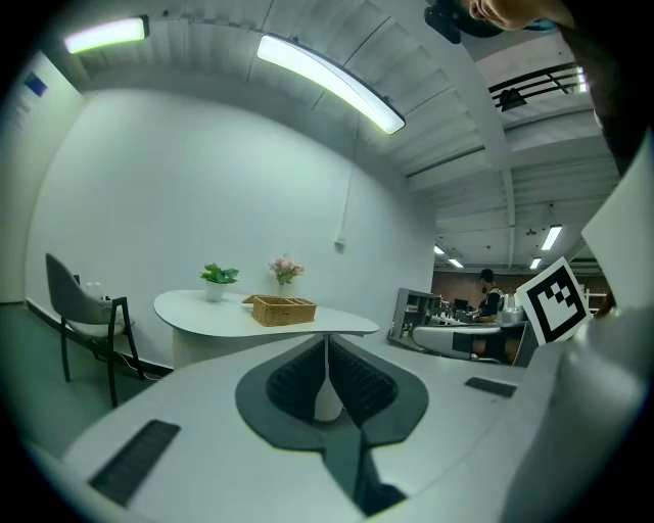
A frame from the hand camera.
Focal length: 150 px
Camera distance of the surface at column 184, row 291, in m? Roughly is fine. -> 0.65 metres
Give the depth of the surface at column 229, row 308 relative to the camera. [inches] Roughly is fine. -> 26 inches
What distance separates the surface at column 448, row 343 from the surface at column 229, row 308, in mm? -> 800 millimetres
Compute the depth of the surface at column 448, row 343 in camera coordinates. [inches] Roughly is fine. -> 5 inches
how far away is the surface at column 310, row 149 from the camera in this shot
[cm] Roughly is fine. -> 124 centimetres
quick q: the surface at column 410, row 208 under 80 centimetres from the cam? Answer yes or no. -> No
